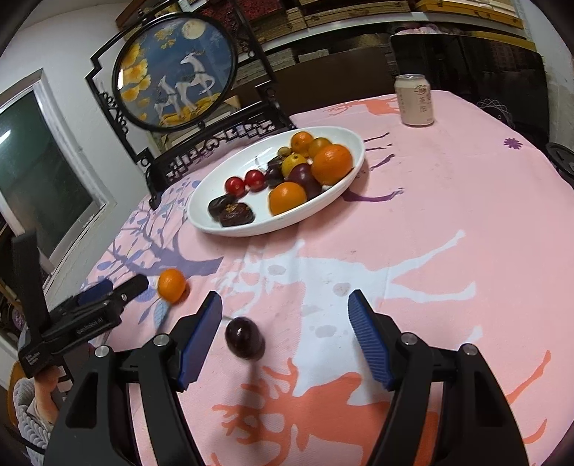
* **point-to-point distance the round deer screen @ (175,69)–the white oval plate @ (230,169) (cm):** 29.8
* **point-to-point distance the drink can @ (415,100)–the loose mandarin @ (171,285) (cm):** 43.7
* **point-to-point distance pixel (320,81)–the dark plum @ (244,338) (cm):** 117.2
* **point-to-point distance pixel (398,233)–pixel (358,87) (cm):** 104.6
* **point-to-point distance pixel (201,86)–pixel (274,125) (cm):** 20.3
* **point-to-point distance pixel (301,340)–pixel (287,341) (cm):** 1.1
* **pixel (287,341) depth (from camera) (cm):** 15.2
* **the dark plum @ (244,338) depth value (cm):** 14.1
